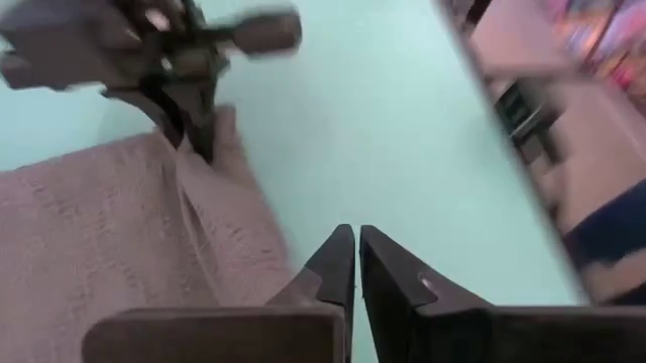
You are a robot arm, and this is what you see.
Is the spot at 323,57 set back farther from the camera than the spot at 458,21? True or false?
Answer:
false
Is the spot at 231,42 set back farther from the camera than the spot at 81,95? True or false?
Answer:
false
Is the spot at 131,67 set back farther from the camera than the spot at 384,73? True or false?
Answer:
false
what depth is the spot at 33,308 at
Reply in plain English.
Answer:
Its depth is about 0.199 meters.
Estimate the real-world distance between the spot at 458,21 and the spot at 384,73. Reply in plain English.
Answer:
Somewhere around 0.141 meters.
